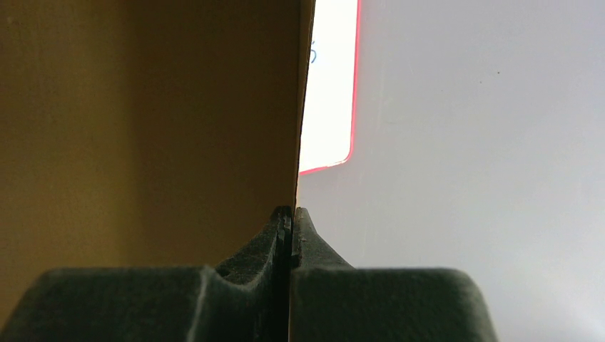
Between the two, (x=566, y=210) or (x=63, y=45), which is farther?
(x=566, y=210)

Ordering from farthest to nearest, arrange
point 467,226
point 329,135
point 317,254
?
point 467,226 > point 329,135 > point 317,254

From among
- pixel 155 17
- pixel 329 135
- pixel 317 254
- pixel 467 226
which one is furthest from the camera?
pixel 467 226

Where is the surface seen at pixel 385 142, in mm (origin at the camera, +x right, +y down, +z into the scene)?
(150, -57, 572)

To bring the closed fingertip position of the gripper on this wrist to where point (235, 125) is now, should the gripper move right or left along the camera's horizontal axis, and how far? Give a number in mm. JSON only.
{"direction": "left", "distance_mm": 36}

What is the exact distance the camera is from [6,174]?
0.191 m

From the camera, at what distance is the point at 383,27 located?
51.3cm

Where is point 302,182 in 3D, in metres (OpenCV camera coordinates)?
(-0.003, 0.018, 0.613)

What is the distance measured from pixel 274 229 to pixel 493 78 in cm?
54.9

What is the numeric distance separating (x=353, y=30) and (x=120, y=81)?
0.409m

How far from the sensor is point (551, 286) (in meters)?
0.613

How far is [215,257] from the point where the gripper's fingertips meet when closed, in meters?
0.082

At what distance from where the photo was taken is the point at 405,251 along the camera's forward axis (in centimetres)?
63.3

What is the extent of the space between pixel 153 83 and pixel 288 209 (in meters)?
0.118

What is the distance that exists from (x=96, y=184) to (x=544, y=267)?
751 mm

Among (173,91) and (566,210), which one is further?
(566,210)

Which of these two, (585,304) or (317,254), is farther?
(585,304)

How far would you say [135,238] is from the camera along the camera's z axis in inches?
8.02

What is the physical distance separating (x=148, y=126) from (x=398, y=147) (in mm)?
468

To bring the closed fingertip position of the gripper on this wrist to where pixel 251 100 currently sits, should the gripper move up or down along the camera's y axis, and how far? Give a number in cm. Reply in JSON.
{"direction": "up", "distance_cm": 6.1}

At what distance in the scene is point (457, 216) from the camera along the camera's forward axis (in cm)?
59.2

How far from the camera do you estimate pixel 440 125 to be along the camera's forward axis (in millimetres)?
547

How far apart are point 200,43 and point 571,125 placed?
611 mm

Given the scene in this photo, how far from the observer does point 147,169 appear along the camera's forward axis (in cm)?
19.4

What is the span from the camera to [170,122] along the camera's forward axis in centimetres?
18.8

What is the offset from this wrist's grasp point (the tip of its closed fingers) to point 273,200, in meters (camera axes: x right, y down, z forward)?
(-0.014, -0.002, 0.041)

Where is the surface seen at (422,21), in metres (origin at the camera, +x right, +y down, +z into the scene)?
(0.193, -0.247, 0.502)
